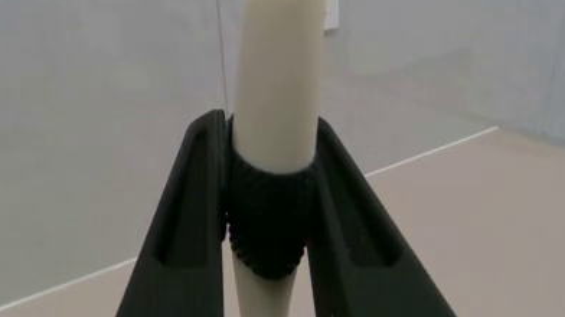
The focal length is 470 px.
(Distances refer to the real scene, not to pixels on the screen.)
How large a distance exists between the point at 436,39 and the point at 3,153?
58.4 centimetres

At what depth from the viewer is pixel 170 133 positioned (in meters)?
0.534

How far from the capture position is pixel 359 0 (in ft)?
1.996

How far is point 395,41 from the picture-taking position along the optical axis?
0.662 metres

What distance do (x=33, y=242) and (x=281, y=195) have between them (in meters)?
0.488

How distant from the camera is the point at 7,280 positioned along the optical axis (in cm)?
48.8

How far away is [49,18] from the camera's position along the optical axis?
40.5 cm

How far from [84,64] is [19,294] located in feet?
0.902

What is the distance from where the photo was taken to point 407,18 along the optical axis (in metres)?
0.654

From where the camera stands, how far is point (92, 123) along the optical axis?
18.57 inches

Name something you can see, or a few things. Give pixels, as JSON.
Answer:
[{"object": "white utensil", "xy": [278, 51]}]

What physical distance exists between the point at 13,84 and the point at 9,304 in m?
0.258

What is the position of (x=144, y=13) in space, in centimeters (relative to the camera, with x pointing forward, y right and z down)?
(45.6, -13.7, -14.4)

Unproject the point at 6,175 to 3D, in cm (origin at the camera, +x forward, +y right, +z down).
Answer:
(44.2, -27.6, 1.7)

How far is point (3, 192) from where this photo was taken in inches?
17.62
